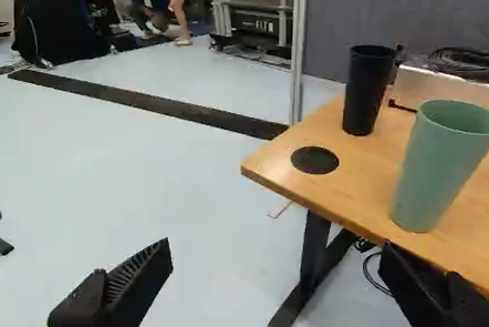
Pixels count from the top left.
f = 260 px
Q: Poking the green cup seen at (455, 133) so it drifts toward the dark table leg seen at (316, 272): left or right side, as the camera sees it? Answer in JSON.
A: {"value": "right"}
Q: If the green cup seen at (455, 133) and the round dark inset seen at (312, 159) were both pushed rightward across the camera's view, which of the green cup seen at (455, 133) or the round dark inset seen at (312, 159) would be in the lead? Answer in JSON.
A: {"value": "the green cup"}
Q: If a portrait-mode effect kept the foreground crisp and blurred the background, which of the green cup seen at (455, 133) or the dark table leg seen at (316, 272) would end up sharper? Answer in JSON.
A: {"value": "the green cup"}
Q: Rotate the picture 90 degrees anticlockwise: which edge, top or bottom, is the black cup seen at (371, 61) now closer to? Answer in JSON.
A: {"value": "top"}
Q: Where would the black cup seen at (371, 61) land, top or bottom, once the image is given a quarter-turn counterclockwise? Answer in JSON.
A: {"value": "top"}
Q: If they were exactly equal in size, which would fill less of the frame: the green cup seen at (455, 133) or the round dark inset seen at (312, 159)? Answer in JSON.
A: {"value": "the round dark inset"}
